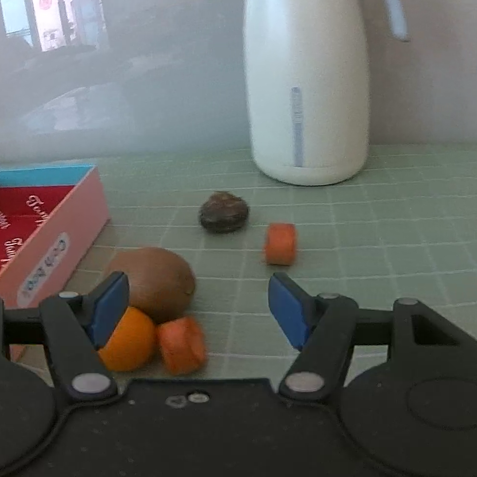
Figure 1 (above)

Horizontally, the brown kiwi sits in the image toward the left.
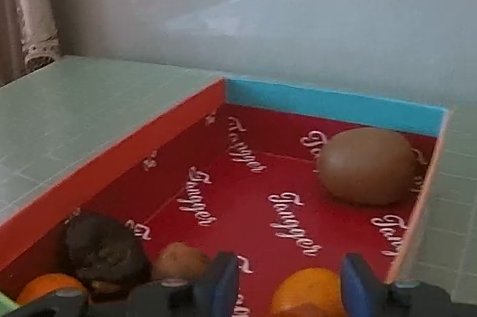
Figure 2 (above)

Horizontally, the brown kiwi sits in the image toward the right.
